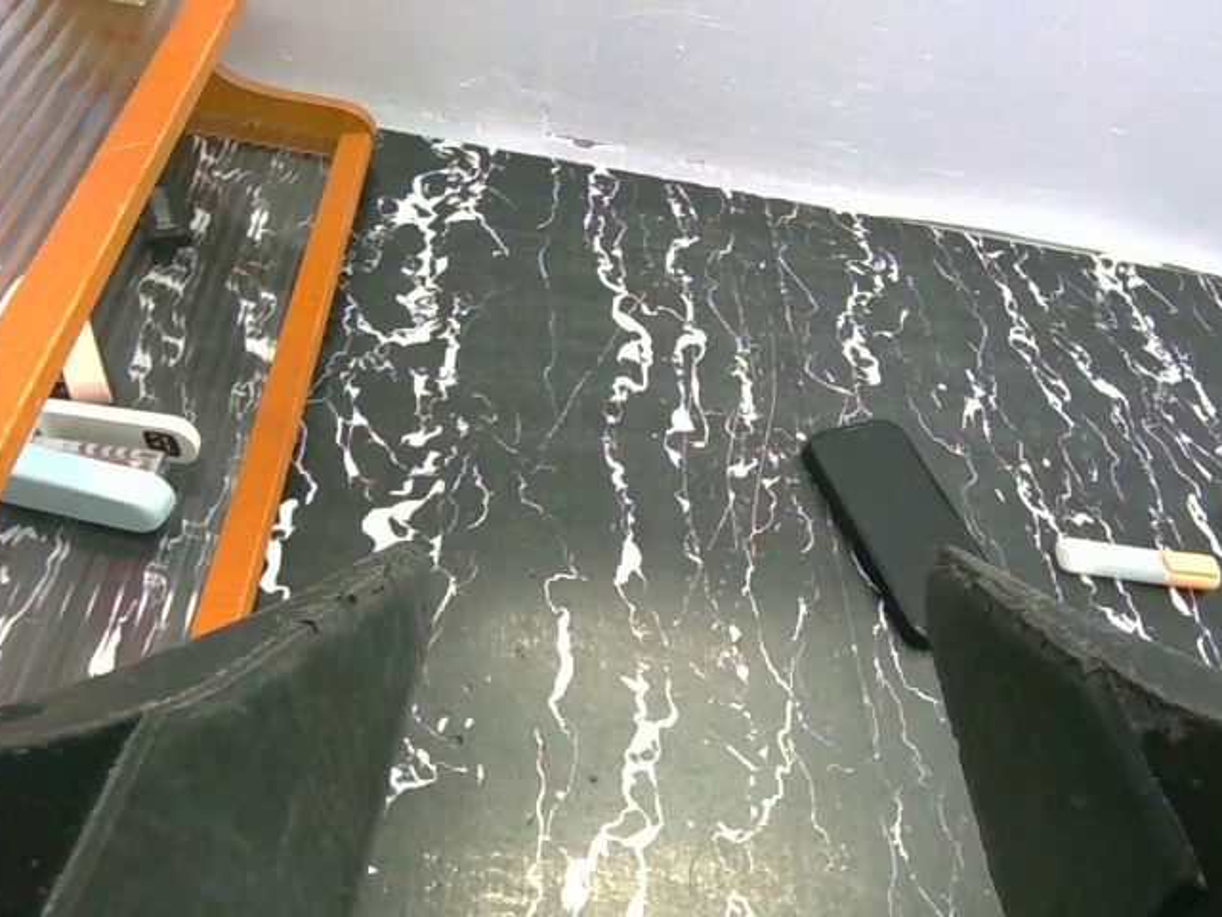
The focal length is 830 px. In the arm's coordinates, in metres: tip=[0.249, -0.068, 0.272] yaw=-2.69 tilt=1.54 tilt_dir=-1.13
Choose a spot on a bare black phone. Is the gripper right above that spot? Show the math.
Bare black phone: at (886, 501)
Spot straight below the gripper: (516, 871)
Error right in the picture ≈ 0.198 m
Error up in the picture ≈ 0.218 m
Picture right, in the arm's axes = (cos(yaw), sin(yaw)) = (cos(-2.69), sin(-2.69)) = (-0.900, -0.436)
Picture up, in the arm's axes = (-sin(yaw), cos(yaw)) = (0.436, -0.900)
Move = error right × picture right + error up × picture up = 0.198 × (-0.900, -0.436) + 0.218 × (0.436, -0.900) = (-0.083, -0.283) m
New position = tip + move = (0.249, -0.068) + (-0.083, -0.283) = (0.166, -0.351) m
Distance to move = √((-0.083)² + (-0.283)²) = 0.295 m
Lined up (within 0.02 m)? 0.295 ≥ 0.02, so no
